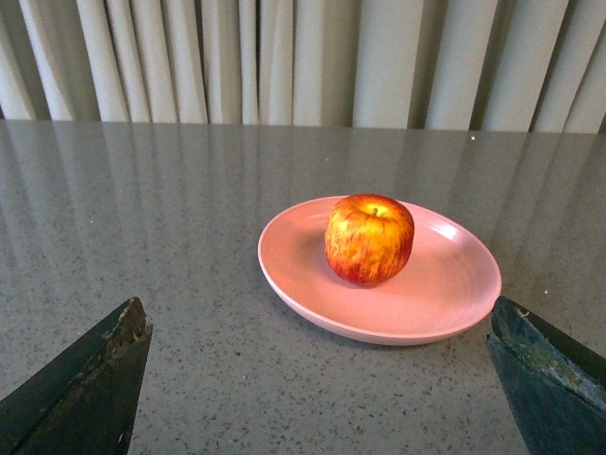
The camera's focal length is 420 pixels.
to reach the plate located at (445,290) do the jaws go right? Reply YES or NO. -> YES
Tell the distance of the fingers tips to the apple. Reply in plain English. -> It measures 21.2 cm.
Quick check: fingertips to the plate, along the approach axis, how far? Reply in plain English. -> Roughly 18.1 cm.
